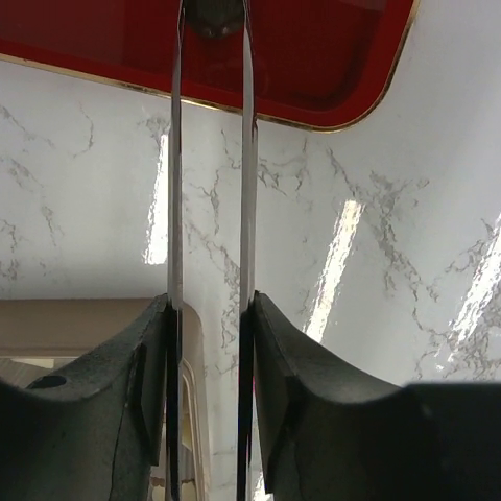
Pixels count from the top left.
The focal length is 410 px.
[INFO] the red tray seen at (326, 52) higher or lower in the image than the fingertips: Higher.
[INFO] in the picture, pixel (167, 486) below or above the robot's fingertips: Below.
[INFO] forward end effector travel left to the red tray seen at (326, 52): 13 centimetres.
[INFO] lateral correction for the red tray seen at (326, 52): Right.
